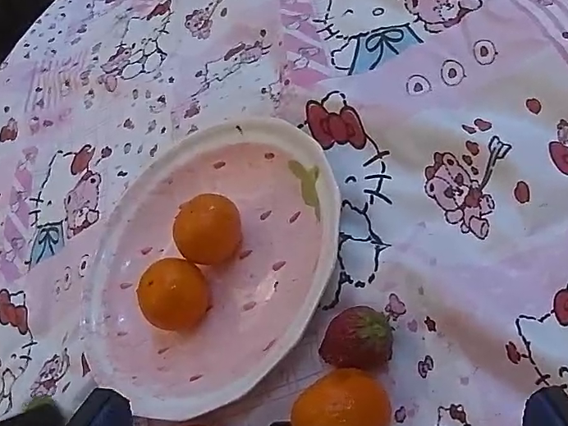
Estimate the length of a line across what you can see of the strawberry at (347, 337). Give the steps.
Real size ≈ 3.1 cm
Endpoints: (323, 337), (391, 337)
Apparent size = 391 − 323 = 68 px
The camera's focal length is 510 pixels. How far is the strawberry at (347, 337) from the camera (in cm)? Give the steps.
Distance from the camera = focal length × real size / apparent size = 510 × 3.1 / 68 = 23.2 cm
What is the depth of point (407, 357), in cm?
22.8
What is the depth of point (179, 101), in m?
0.401
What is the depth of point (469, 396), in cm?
20.3
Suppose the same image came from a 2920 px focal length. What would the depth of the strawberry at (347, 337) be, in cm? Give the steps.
Distance from the camera = focal length × real size / apparent size = 2920 × 3.1 / 68 = 133.1 cm
